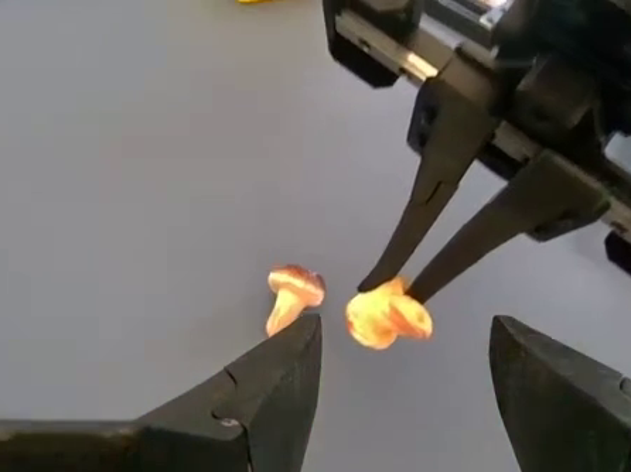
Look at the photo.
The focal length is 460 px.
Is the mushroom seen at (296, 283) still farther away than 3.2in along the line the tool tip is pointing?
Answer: yes
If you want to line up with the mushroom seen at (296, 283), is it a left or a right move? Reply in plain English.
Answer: Measured against the claw, the mushroom seen at (296, 283) lies left.
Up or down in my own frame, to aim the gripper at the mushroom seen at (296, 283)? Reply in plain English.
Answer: In the gripper frame, pointing straight at the mushroom seen at (296, 283) requires the gripper to move down.
